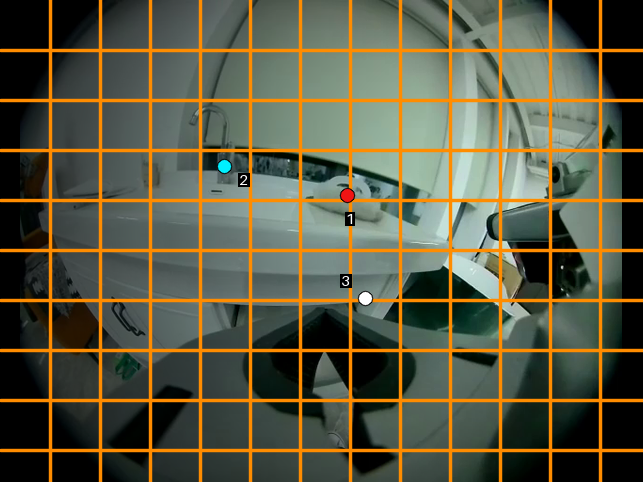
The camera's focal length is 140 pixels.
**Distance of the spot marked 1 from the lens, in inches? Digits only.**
13.0

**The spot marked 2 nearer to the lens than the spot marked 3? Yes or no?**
no

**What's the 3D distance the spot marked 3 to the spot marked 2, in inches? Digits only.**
22.3

